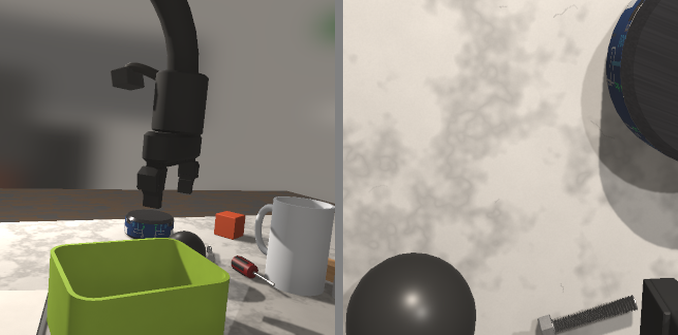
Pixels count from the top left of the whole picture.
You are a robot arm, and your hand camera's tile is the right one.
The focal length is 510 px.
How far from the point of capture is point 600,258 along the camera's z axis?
10.08 inches

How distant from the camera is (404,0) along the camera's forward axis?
225mm

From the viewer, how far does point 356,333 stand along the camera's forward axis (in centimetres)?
20.7

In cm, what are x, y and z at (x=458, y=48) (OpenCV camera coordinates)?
(-2.3, -5.4, 23.0)

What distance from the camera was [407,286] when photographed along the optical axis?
207 mm

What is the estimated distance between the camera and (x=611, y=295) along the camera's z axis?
10.27 inches

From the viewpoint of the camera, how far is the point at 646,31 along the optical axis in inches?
7.78

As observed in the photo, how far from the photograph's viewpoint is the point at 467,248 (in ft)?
0.83

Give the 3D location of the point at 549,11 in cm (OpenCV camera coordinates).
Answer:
(1.8, -7.0, 22.8)

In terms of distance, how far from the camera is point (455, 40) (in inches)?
9.04
